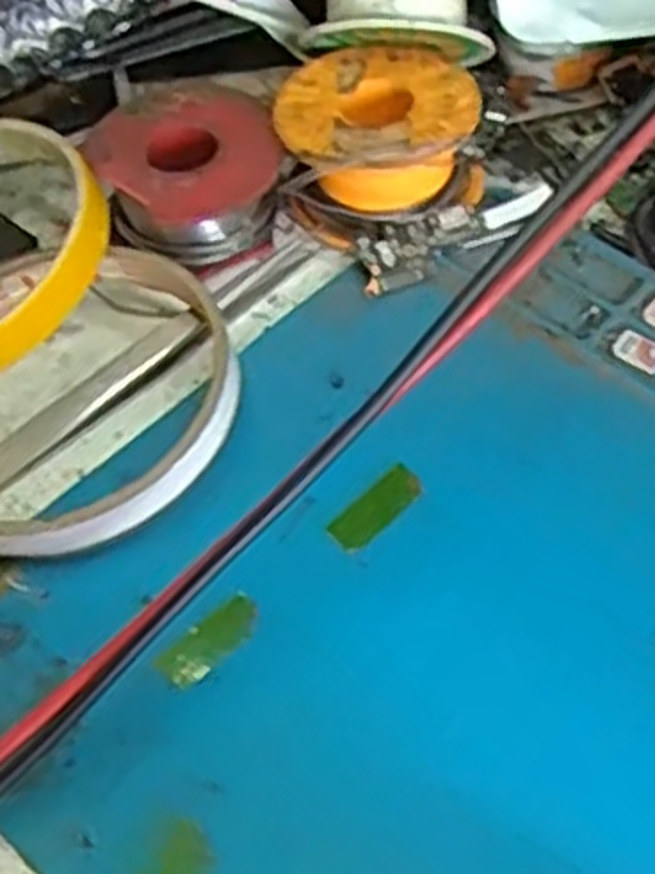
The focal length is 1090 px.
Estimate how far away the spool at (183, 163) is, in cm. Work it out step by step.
Opposite edges: (84, 154), (285, 154)
Physical size ≈ 5.4 cm
Size in pixels = 285 − 84 = 201 px
Depth = focal length × physical size / size in pixels = 1090 × 5.4 / 201 = 29.3 cm
